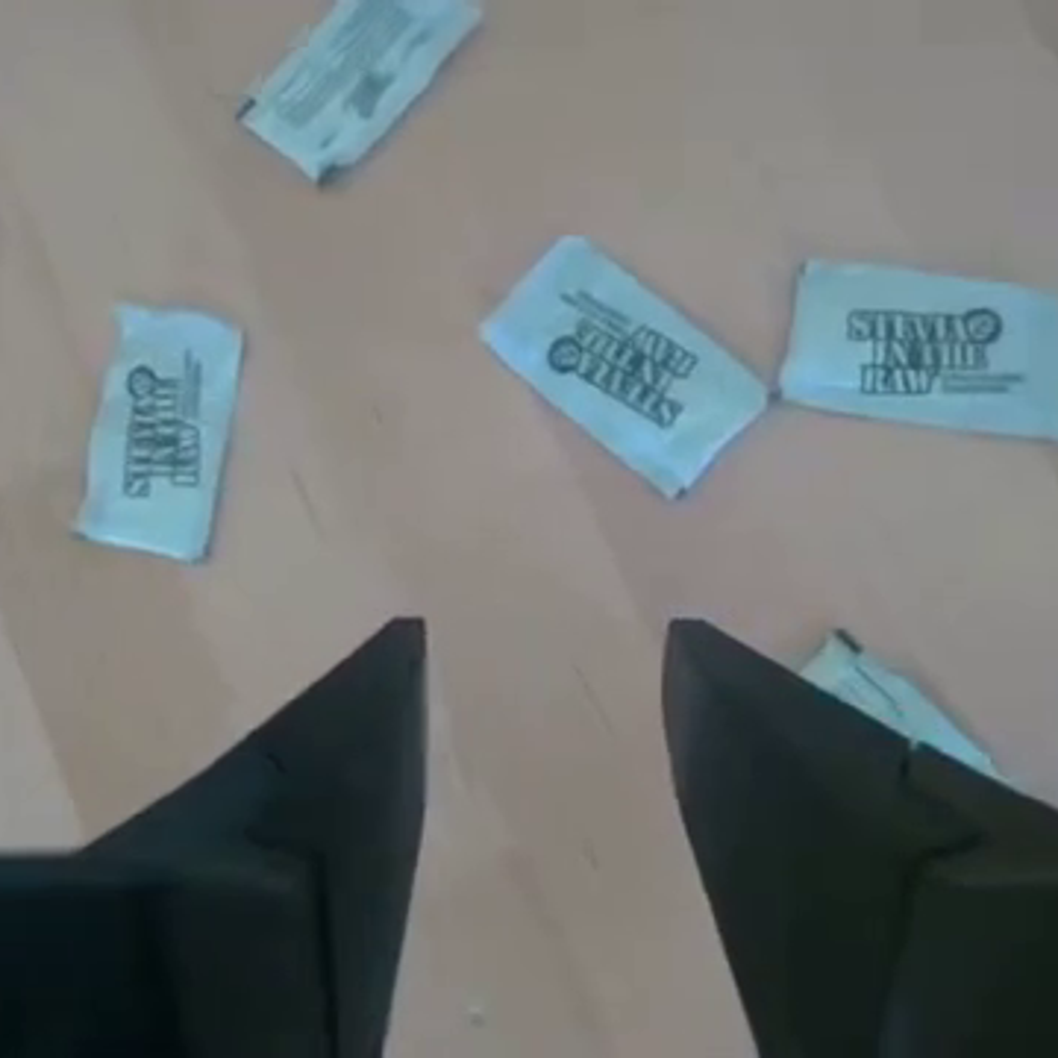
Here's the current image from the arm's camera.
1. What distance separates the sachet from the camera?
(A) 6.1 cm
(B) 23.3 cm
(C) 11.9 cm
B
2. How long is the sachet?
(A) 6.0 cm
(B) 3.4 cm
A
